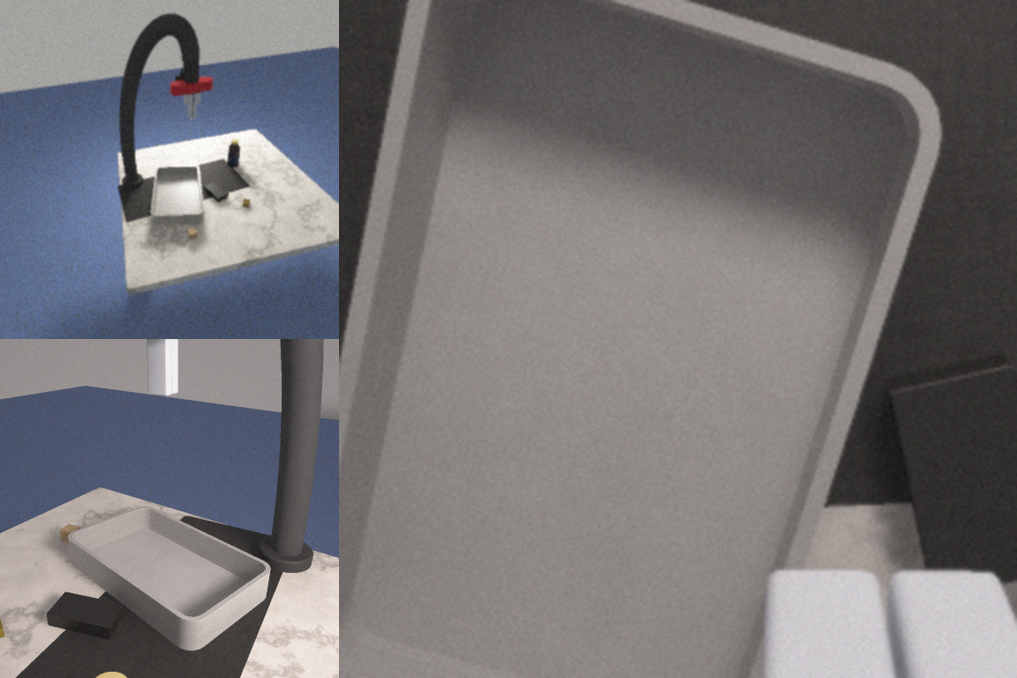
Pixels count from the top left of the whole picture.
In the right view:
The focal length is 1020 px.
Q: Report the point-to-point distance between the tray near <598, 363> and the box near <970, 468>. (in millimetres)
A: 151
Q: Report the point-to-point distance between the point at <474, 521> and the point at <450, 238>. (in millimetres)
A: 116
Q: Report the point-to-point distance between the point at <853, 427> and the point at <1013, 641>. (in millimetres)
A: 317
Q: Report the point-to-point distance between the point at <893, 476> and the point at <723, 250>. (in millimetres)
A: 114
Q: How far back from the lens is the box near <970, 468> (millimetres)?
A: 379
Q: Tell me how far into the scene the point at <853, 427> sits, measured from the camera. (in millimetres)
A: 403
